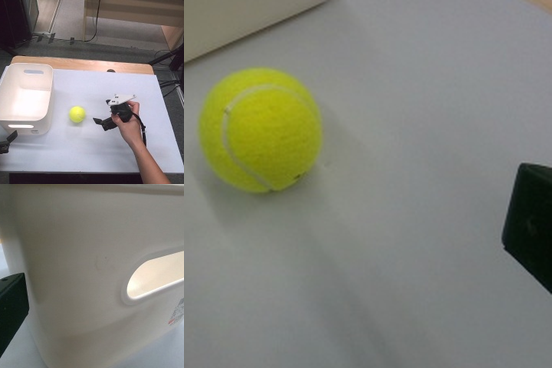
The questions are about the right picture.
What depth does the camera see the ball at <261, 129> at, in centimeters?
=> Around 15.9cm
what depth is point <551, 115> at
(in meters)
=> Around 0.271m
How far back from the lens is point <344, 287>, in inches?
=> Around 7.2in
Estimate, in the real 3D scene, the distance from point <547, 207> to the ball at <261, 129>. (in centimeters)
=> Around 11.9cm
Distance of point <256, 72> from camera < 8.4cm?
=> No
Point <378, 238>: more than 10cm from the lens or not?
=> Yes
